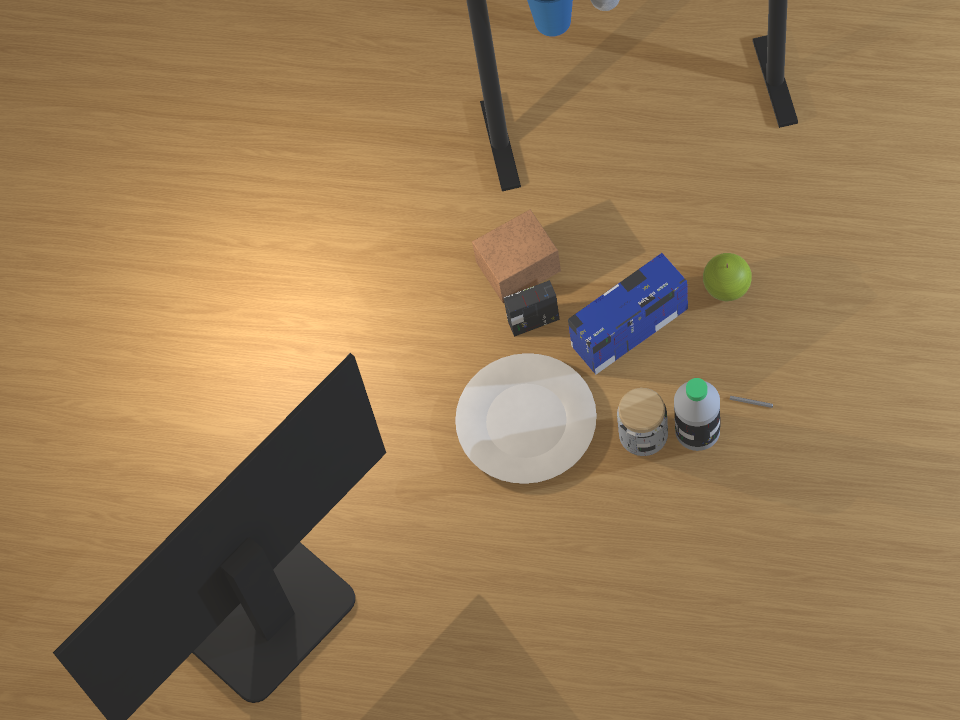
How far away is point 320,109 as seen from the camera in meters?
3.858

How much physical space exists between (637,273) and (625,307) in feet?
0.187

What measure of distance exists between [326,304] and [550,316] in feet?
1.124

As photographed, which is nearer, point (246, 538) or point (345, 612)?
point (246, 538)

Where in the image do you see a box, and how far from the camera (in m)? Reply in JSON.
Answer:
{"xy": [628, 313], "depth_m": 3.559}

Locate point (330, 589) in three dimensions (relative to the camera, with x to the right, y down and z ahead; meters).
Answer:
(-0.213, 0.327, 3.516)

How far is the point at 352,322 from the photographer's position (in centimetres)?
370.0

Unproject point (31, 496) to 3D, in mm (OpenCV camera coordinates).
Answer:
(-660, 201, 3629)

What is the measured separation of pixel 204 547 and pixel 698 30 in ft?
4.035

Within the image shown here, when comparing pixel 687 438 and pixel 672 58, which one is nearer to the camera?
pixel 687 438

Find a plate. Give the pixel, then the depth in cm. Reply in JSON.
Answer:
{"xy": [525, 418], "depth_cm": 360.5}

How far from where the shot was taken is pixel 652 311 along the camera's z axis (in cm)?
357.8

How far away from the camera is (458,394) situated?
3635 millimetres

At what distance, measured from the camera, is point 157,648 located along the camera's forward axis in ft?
10.724

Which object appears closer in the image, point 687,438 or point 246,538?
point 246,538

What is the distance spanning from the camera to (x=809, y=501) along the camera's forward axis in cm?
351.7

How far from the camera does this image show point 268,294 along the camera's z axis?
12.243 feet

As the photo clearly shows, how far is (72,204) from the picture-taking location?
3827 millimetres

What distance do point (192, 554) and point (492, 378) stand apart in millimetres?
644
